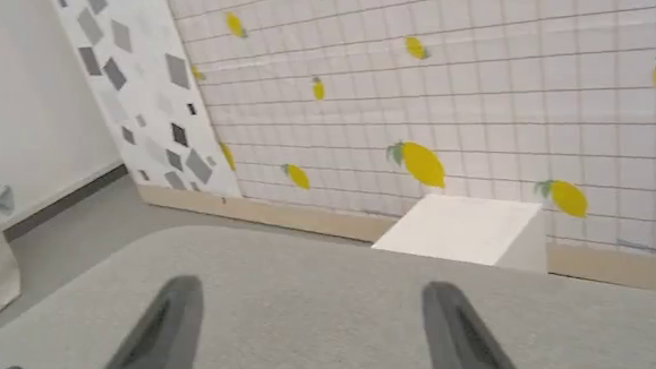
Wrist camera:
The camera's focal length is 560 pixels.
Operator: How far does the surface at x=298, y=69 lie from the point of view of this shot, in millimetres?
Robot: About 1088 mm.
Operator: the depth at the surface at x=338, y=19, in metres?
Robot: About 0.98 m.
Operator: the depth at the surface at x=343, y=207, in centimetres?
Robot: About 120 cm.
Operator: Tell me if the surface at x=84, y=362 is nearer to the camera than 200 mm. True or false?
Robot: False.
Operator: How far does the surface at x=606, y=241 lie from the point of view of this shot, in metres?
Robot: About 0.86 m.
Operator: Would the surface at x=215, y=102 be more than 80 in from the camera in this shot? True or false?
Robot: False.
